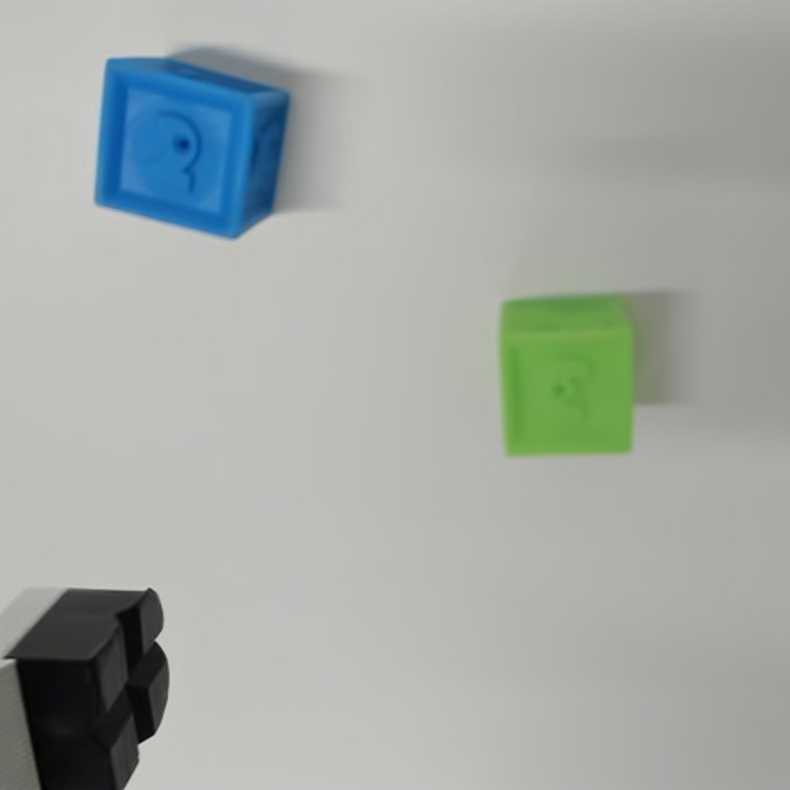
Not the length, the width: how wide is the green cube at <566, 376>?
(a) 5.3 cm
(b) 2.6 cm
a
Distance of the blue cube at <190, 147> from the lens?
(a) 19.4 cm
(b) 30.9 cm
b
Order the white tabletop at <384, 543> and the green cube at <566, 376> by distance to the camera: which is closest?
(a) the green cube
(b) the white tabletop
a
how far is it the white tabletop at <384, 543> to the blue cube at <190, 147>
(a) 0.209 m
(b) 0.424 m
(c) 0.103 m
a
